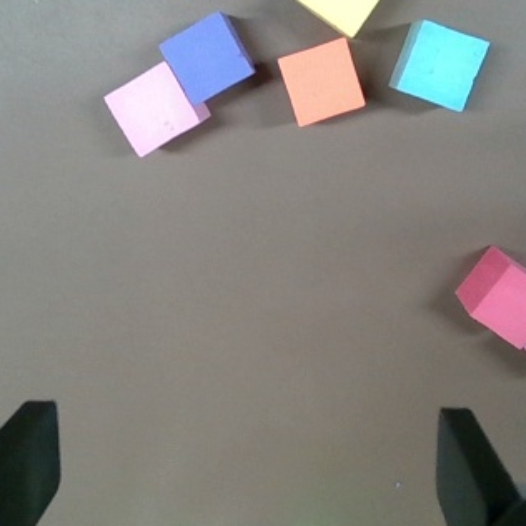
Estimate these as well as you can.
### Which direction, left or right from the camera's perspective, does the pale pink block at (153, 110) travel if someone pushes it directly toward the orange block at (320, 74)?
Right.

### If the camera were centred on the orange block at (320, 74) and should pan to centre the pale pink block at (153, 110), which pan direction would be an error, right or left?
Right.

